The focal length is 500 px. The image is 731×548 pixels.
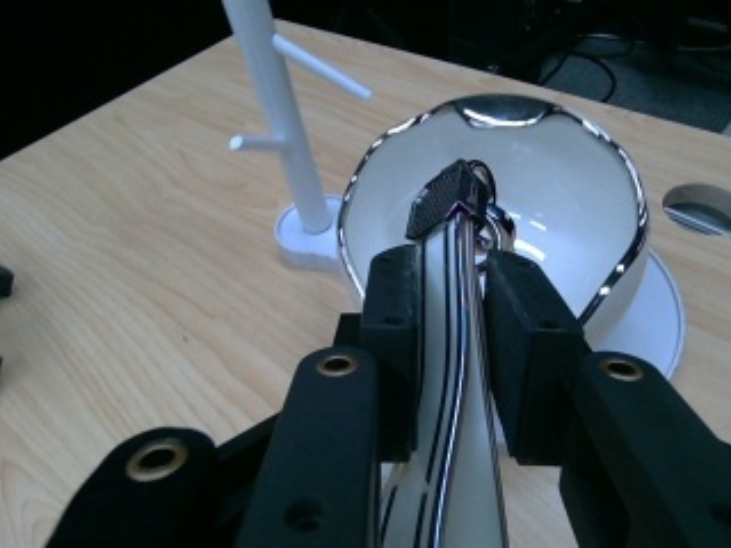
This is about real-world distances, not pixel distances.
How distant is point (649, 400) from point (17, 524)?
0.993ft

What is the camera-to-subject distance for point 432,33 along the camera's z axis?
1518 millimetres

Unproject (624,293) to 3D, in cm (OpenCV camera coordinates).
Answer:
(10.2, 0.8, 18.6)

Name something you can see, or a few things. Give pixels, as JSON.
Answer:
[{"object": "white cup", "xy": [499, 215]}]

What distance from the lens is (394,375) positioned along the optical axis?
8.0 cm

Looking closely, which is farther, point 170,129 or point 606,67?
point 606,67

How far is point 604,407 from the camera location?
63mm

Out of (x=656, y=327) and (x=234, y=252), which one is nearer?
(x=656, y=327)

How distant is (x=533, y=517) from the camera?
0.683ft

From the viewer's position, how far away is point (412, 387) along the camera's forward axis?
0.081 m

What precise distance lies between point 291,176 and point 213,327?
104mm

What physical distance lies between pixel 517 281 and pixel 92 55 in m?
0.818

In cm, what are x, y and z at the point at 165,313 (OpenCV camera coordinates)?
(-12.7, 2.6, 32.9)

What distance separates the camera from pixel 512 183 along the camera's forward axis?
25.3 centimetres

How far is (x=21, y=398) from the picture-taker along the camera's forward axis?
0.307 metres

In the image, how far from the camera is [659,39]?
5.187ft

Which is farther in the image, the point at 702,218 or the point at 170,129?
the point at 170,129

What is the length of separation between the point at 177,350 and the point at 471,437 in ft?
0.846
